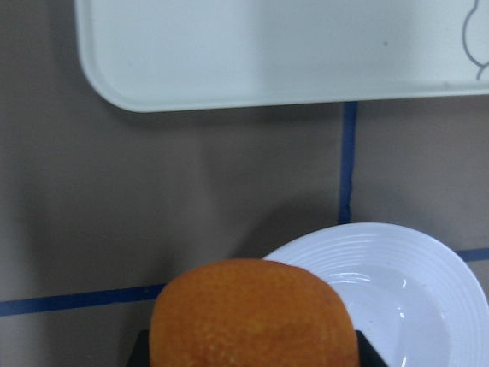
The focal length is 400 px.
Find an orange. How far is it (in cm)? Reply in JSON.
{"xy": [250, 334], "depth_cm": 11.9}
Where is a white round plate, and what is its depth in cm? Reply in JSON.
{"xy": [408, 291], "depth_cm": 28.1}
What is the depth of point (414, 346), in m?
0.298
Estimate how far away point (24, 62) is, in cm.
22.6
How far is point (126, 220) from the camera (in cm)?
25.3
